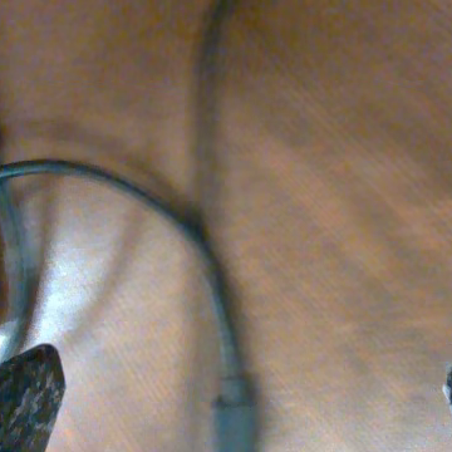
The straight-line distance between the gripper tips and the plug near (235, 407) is 7.6 cm.
